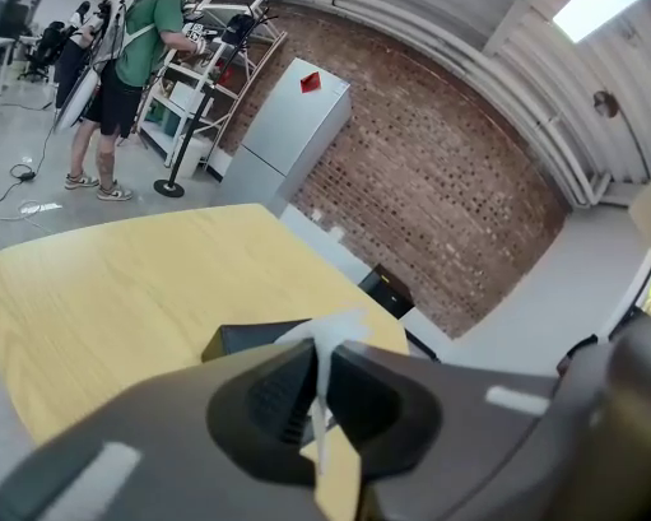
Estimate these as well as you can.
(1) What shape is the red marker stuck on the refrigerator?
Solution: It is a square, tilted to look like a diamond.
(2) Check: pixel (x=437, y=280) nearer than 10 feet to camera?
Solution: Yep.
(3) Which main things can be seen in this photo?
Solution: A table, a refrigerator, a person, a microphone-style stand, a white rack and a gripper
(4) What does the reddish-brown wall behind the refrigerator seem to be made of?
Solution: Brick
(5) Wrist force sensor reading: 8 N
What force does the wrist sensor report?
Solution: 8 N
(6) Quick one: depth of pixel (x=268, y=237)? Use a full sentence.
Solution: Measured from the camera, pixel (x=268, y=237) is 1.5 feet away.
(7) checking depth order, pixel (x=456, y=161) or pixel (x=287, y=119) nearer the camera? Use a full sentence.
Solution: Between pixel (x=456, y=161) and pixel (x=287, y=119), the lens is nearest to pixel (x=287, y=119).
(8) I'd like the distance from the camera to the wall at (x=449, y=161). Use a full sentence.
Solution: Seen from the camera, the wall at (x=449, y=161) lies at a depth of 5.0 feet.
